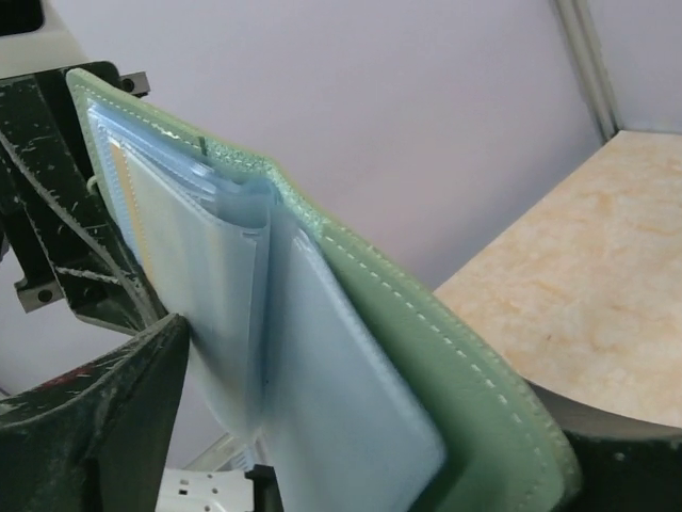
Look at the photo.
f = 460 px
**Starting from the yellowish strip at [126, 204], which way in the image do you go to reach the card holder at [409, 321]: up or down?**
down

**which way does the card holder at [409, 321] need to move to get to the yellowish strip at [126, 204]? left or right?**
left

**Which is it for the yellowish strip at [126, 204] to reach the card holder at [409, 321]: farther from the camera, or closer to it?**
closer

